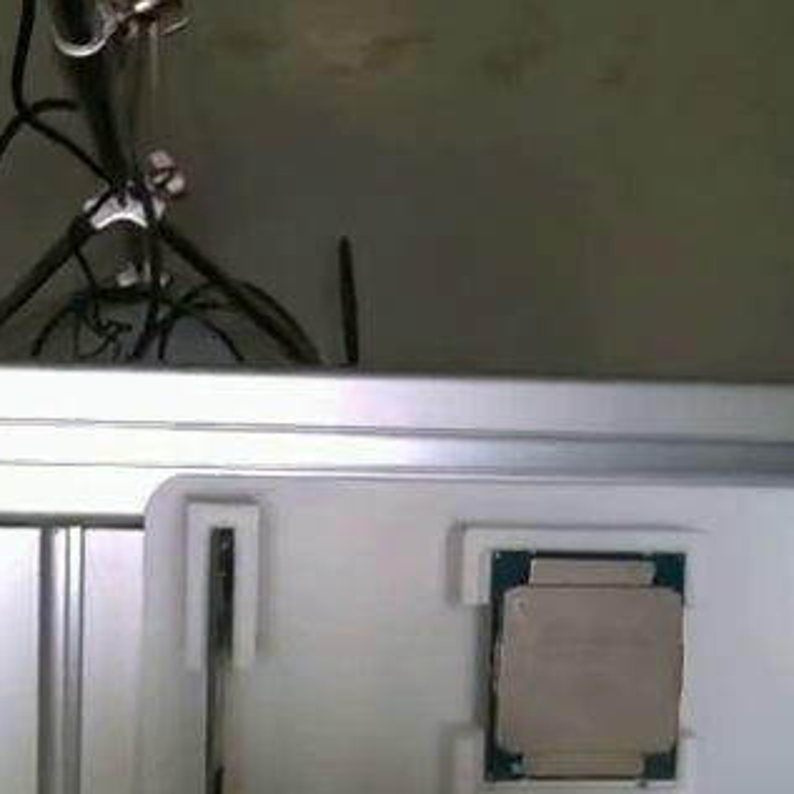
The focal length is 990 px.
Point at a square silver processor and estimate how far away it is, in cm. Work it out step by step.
Pixel: (587, 654)
Edge pixels: (586, 776), (591, 568)
Size in pixels = √((591 − 586)² + (776 − 568)²) = 208 px
Real size ≈ 4.7 cm
Distance = focal length × real size / size in pixels = 990 × 4.7 / 208 = 22.4 cm
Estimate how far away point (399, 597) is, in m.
0.229
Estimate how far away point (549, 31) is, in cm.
111.2
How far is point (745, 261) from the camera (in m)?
1.125
